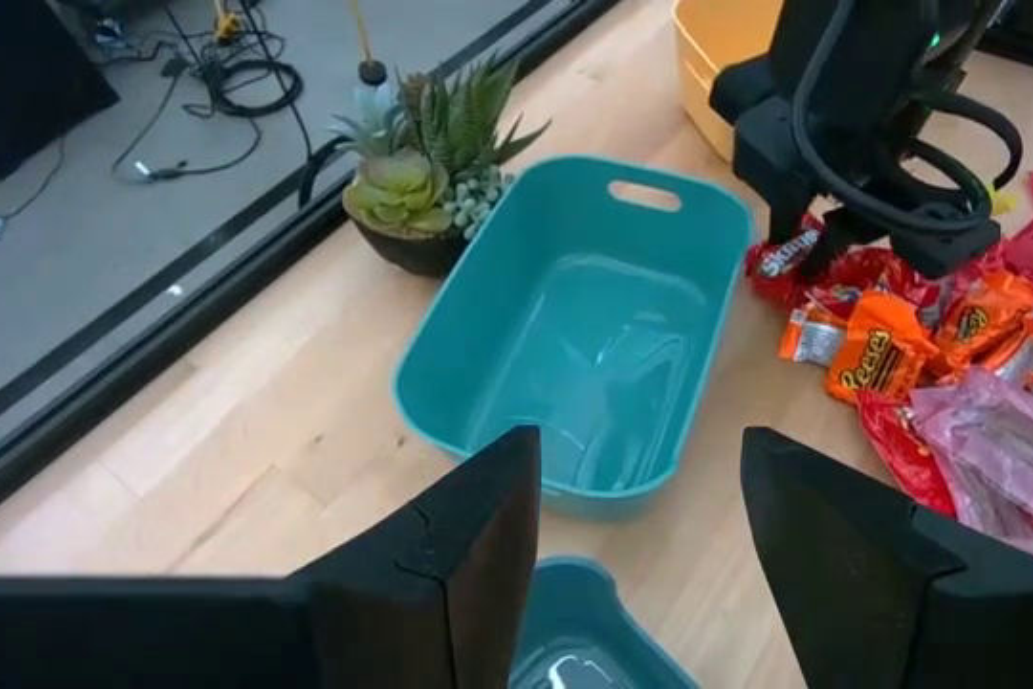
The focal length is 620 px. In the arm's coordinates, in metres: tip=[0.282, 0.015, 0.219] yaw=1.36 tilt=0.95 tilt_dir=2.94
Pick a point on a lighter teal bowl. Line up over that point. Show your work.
Lighter teal bowl: pixel (569, 366)
Going straight down, the gripper lands at: (624, 646)
Gap right in the image ≈ -0.029 m
Gap up in the image ≈ 0.166 m
Image right, in the arm's axes = (cos(yaw), sin(yaw)) = (cos(1.36), sin(1.36)) = (0.209, 0.978)
Image up, in the arm's axes = (-sin(yaw), cos(yaw)) = (-0.978, 0.209)
Move = gap right · image right + gap up · image up = -0.029 · (0.209, 0.978) + 0.166 · (-0.978, 0.209) = (-0.168, 0.006) m
Target = tip + move = (0.282, 0.015) + (-0.168, 0.006) = (0.114, 0.021) m
Distance to move = √((-0.168)² + 0.006²) = 0.168 m
Lined up before moving (within 0.02 m)? 0.168 ≥ 0.02, so no
